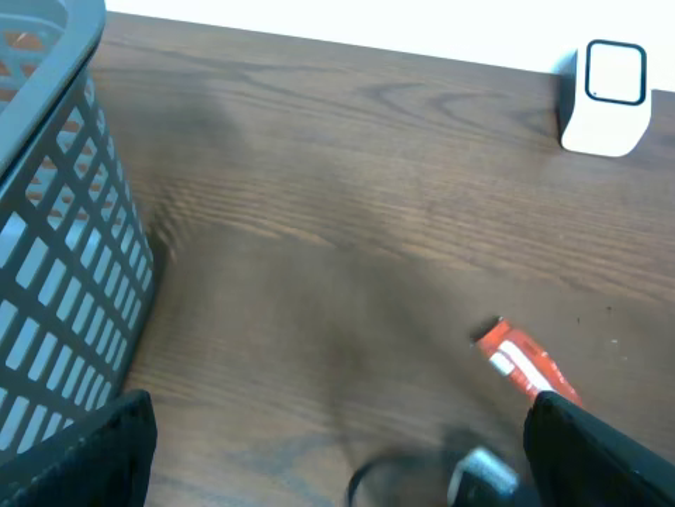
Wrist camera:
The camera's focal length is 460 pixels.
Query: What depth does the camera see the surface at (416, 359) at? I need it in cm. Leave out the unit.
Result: 43.1
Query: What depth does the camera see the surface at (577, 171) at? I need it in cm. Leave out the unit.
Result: 55.4
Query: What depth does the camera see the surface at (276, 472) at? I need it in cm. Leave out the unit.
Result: 37.9
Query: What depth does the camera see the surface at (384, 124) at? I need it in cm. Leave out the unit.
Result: 58.4
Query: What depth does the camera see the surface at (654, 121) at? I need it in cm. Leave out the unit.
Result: 60.1
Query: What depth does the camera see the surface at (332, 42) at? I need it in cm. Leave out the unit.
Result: 66.6
